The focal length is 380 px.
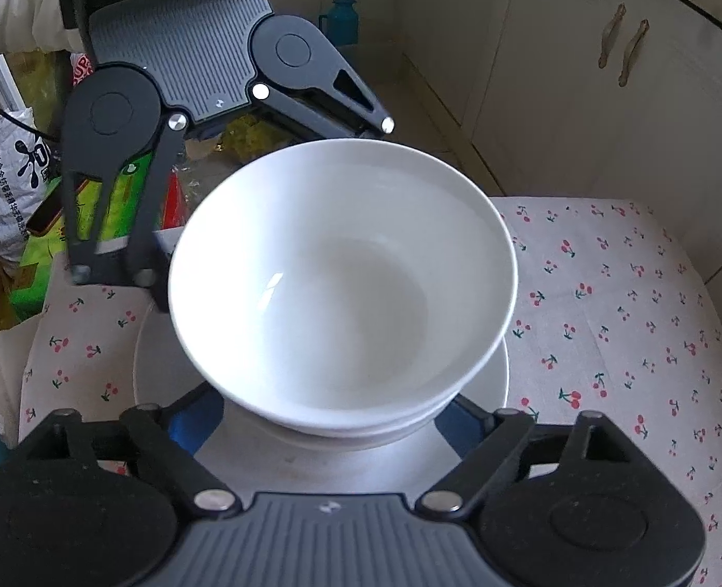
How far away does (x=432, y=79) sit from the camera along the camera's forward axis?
4.060 feet

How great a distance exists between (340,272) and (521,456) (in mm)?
91

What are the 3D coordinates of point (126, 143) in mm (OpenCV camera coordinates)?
(-95, -63, 129)

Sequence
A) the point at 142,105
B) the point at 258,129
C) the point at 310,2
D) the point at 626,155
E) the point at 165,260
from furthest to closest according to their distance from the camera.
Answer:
the point at 310,2, the point at 258,129, the point at 626,155, the point at 165,260, the point at 142,105

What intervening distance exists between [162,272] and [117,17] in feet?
0.40

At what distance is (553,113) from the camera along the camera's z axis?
696mm

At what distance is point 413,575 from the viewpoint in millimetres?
39

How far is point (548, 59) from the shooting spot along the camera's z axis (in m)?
0.65

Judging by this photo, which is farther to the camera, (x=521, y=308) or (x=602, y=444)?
(x=521, y=308)

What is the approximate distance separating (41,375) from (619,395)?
0.38 m

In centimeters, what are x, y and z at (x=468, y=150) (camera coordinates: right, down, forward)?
(33.8, -43.9, 110.6)

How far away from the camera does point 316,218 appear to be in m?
0.14

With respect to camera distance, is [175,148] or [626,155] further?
[626,155]

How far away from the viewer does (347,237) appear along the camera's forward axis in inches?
5.66

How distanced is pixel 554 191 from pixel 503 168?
22.1 centimetres

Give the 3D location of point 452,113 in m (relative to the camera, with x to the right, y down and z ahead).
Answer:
(0.312, -0.592, 1.157)

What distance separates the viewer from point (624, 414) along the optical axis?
0.657ft

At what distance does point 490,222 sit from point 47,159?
1051 mm

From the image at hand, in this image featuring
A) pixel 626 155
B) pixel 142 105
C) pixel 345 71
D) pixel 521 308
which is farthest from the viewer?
pixel 626 155

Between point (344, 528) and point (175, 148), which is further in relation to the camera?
point (175, 148)

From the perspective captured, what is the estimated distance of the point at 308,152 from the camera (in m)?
0.14

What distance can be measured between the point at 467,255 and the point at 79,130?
0.16 meters

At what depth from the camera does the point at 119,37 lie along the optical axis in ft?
0.37
